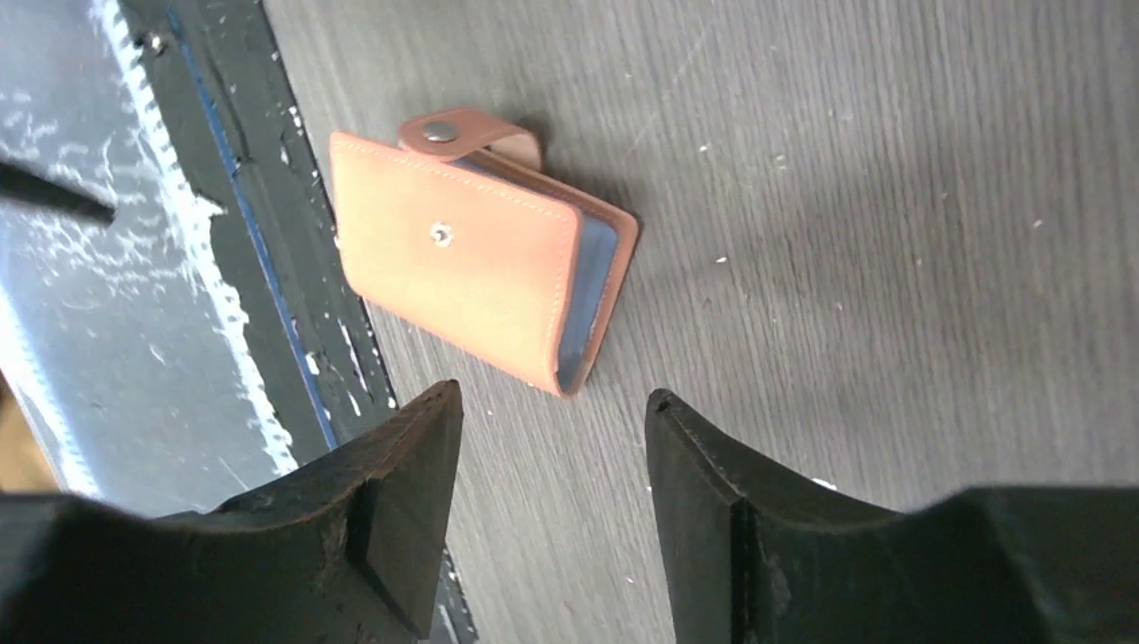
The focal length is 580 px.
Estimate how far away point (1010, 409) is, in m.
0.15
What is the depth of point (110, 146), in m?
0.34
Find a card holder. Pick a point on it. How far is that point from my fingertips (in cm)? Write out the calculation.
Where the fingertips would meet: at (550, 400), depth ≈ 14.9 cm
Card holder: at (488, 254), depth ≈ 18.6 cm
Forward = object depth - fingertip depth = 18.6 - 14.9 = 3.7 cm
Right of the fingertips ≈ -2.1 cm
Down from the fingertips ≈ -4.2 cm
Total distance = √(forward² + right² + down²) = √(3.7² + (-2.1)² + (-4.2)²) = 6.0 cm
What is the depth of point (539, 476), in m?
0.25
